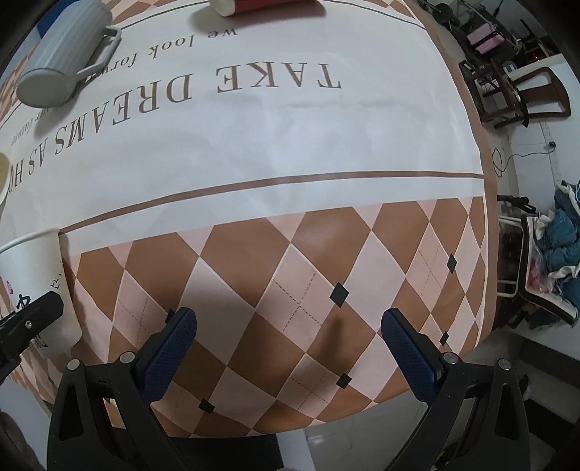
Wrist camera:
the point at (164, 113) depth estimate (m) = 0.125
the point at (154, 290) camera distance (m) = 0.137
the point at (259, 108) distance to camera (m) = 0.137
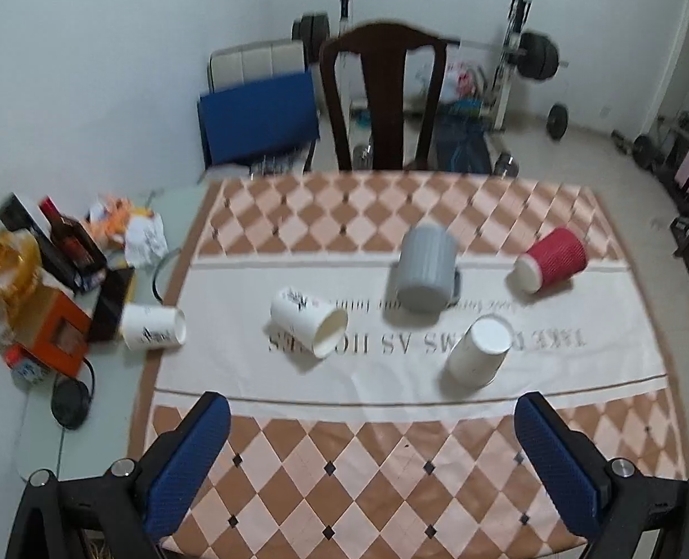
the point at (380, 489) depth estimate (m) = 0.378
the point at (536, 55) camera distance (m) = 1.448
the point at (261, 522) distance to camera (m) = 0.357
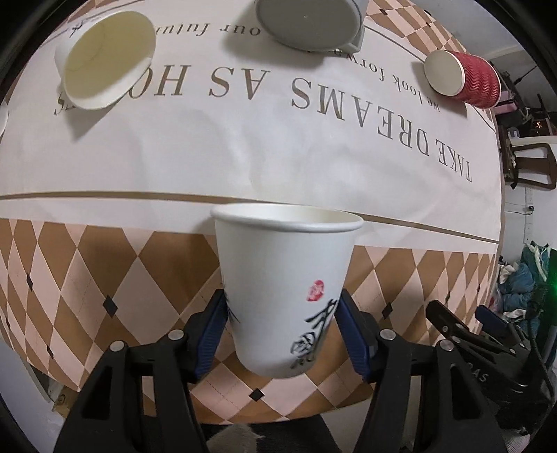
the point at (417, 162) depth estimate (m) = 0.177
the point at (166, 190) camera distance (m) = 0.129
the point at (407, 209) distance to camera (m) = 0.179
